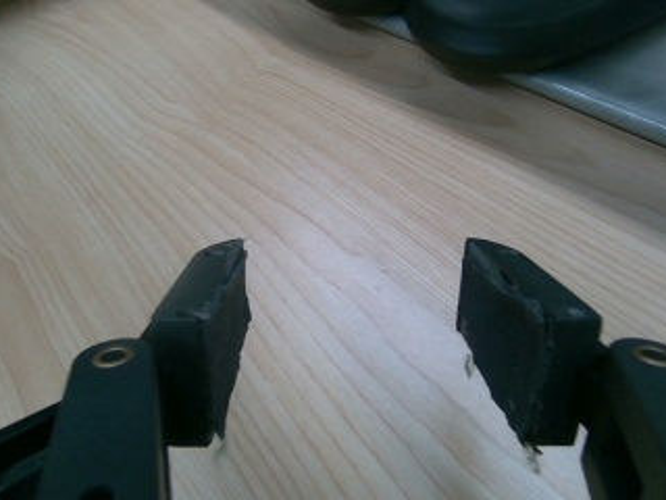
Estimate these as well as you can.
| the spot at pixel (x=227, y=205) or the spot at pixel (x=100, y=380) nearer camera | spot at pixel (x=100, y=380) |
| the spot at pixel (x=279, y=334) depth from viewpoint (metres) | 0.17 |
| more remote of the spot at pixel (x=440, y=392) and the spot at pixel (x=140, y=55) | spot at pixel (x=140, y=55) |
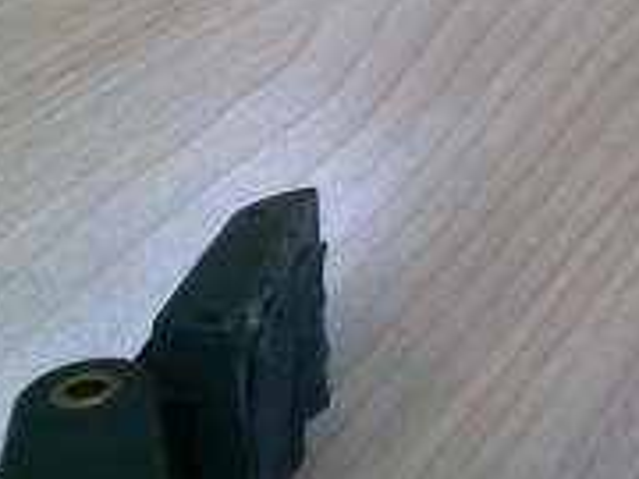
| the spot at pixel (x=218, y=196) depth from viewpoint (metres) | 0.14 |
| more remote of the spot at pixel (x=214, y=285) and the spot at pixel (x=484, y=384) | spot at pixel (x=484, y=384) |
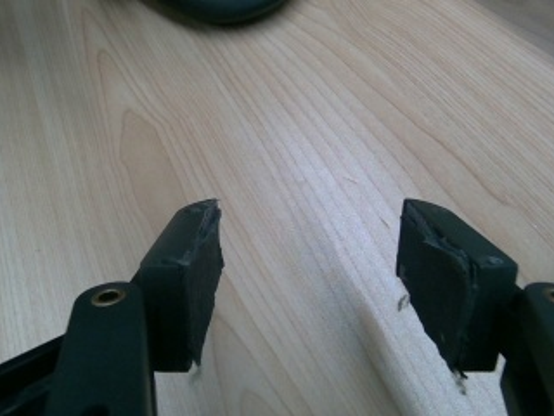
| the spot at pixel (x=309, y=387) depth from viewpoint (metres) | 0.14 |
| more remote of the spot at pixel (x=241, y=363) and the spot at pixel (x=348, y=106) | spot at pixel (x=348, y=106) |
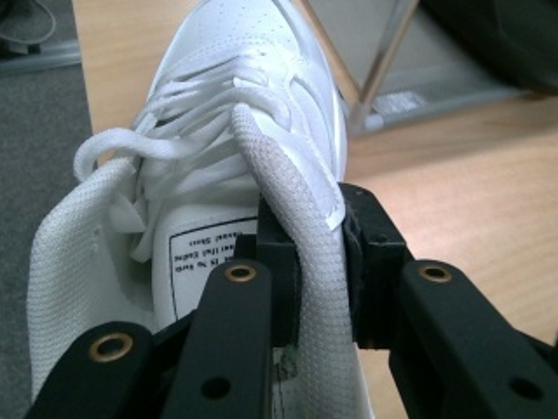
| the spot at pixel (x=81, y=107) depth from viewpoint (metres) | 1.06 |
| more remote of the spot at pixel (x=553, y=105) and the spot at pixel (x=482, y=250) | spot at pixel (x=553, y=105) |
